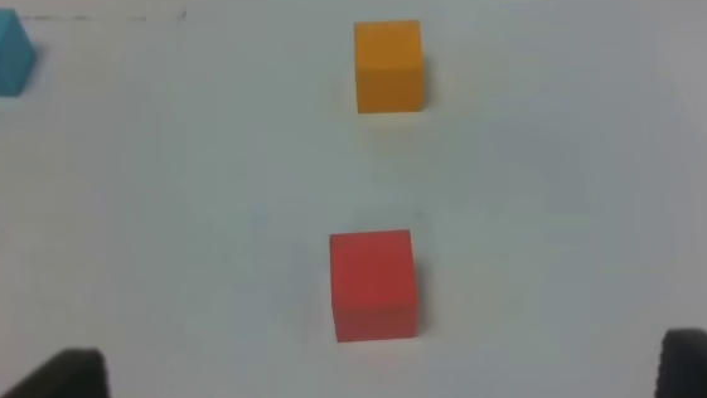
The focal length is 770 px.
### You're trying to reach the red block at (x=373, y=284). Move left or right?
Right

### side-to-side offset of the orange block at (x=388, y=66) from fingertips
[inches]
Right 1.1 inches

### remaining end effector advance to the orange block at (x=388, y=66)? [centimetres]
32.1 centimetres

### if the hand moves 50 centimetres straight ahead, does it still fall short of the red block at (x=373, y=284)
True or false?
False

